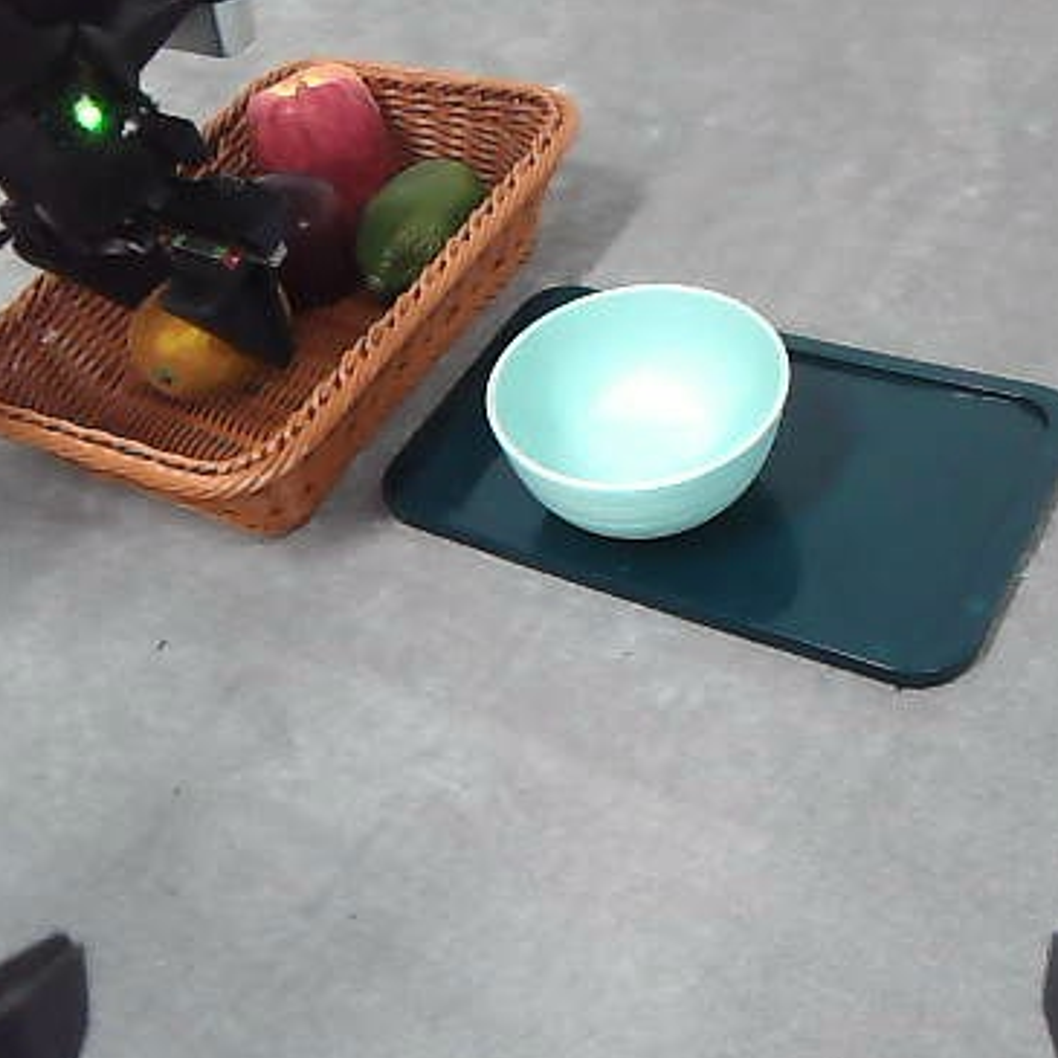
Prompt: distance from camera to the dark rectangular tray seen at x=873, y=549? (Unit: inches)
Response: 20.4 inches.

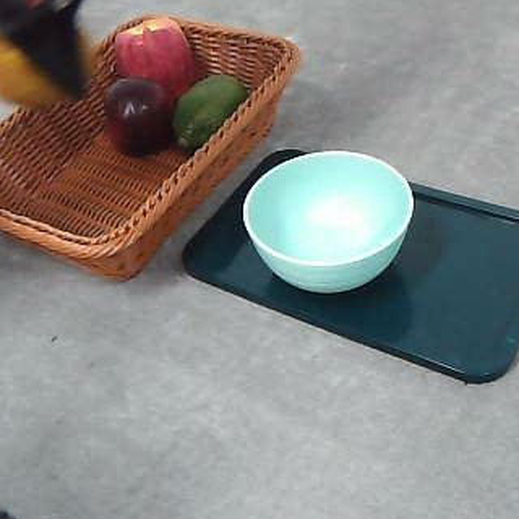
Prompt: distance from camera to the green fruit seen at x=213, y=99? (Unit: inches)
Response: 24.3 inches.

